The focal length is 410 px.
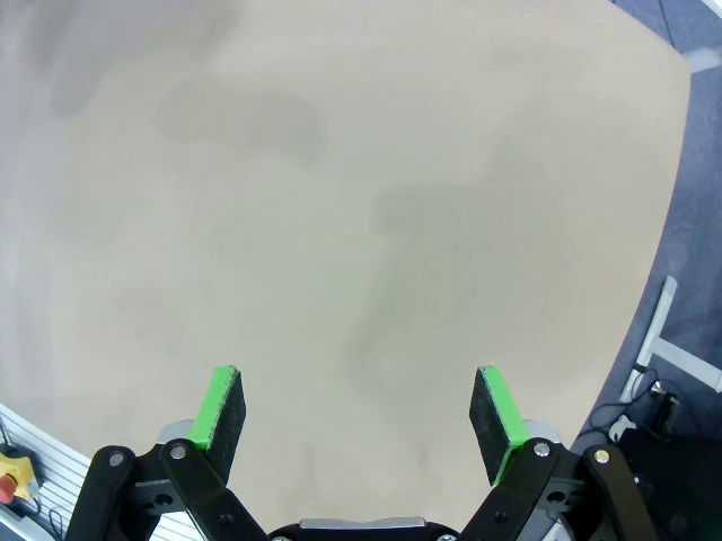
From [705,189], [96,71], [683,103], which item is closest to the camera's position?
[96,71]

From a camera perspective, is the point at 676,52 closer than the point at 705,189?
Yes

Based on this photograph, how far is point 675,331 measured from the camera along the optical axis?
1.207m

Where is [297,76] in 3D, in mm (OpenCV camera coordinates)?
(-49, -154, 281)

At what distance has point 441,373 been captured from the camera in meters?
0.326

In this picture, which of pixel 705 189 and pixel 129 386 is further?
pixel 705 189

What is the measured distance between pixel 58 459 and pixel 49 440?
3.6 cm

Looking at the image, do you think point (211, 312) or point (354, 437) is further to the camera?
point (354, 437)

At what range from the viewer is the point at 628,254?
31.6 centimetres

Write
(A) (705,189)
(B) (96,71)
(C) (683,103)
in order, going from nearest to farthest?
(B) (96,71)
(C) (683,103)
(A) (705,189)

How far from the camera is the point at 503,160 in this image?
298 mm

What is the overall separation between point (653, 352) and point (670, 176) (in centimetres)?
114.2

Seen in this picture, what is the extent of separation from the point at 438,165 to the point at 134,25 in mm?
291

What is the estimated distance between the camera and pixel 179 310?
1.011ft

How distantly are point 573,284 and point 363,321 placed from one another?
18.3 centimetres

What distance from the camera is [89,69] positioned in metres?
0.270

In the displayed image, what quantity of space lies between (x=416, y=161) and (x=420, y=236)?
0.057 metres

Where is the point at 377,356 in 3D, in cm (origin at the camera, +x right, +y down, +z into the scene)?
(1.2, 6.2, 32.1)

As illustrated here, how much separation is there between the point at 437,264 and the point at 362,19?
203mm

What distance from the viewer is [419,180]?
298mm

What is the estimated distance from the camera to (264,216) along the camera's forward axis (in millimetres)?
298

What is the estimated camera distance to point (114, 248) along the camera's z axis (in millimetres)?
298

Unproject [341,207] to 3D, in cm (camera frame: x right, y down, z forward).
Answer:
(-1.6, -5.3, 30.0)
